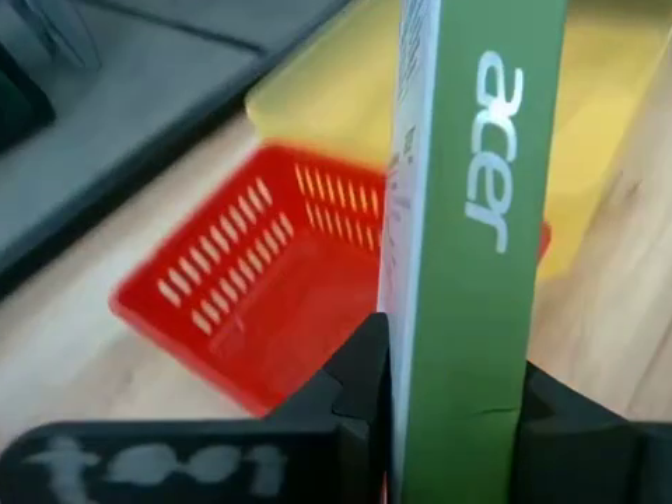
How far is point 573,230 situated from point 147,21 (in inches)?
128.71

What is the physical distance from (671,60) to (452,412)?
0.343 metres

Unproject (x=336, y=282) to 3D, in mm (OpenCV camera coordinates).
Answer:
(1, 16, 243)

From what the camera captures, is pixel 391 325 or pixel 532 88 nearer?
pixel 532 88

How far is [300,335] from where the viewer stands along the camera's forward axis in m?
0.230

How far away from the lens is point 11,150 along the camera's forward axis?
7.535ft

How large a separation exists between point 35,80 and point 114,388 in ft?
9.599

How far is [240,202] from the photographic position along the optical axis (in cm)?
23.6

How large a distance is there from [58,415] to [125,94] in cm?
247.0

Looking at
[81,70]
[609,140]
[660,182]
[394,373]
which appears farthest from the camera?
[81,70]

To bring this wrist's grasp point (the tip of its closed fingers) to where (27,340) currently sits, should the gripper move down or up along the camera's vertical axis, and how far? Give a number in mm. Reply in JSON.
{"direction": "down", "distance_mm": 32}

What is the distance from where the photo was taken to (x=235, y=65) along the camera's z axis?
226.1 centimetres

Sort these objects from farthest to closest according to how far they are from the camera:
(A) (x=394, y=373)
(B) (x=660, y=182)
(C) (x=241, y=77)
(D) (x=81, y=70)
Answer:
1. (D) (x=81, y=70)
2. (C) (x=241, y=77)
3. (B) (x=660, y=182)
4. (A) (x=394, y=373)

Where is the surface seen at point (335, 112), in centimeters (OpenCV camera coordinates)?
(0.0, -9.6, 31.3)

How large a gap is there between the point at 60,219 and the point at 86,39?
301.9cm

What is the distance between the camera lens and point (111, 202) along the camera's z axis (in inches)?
13.06

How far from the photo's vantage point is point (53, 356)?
269mm

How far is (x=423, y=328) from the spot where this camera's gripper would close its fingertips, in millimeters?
53

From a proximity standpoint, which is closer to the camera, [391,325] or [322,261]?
[391,325]

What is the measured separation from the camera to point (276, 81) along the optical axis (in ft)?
0.854

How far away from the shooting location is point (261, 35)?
238.5cm

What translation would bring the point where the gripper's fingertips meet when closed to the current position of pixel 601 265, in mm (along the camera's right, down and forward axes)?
(109, -14, 101)

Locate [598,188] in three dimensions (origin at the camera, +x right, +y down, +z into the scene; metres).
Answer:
(0.134, -0.033, 0.219)

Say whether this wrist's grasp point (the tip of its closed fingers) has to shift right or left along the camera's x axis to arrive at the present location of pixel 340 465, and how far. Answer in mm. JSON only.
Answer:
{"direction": "left", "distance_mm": 20}

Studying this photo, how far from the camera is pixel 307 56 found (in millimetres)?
273

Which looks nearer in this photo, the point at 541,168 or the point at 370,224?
the point at 541,168

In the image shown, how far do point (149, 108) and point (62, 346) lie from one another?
2.197 m
